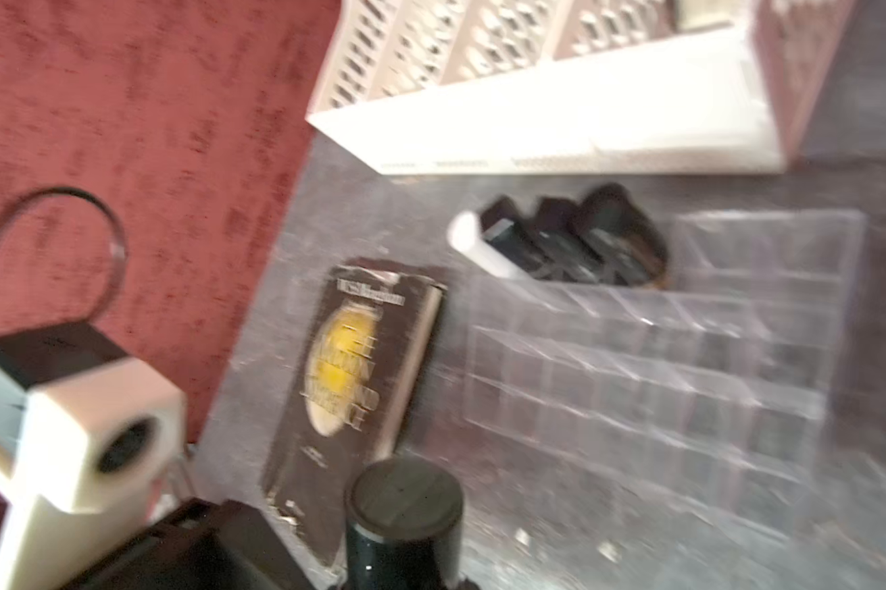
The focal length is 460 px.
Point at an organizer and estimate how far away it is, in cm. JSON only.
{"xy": [596, 104], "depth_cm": 21.8}
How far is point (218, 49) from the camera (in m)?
0.55
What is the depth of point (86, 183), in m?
0.52
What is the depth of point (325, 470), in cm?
37.4
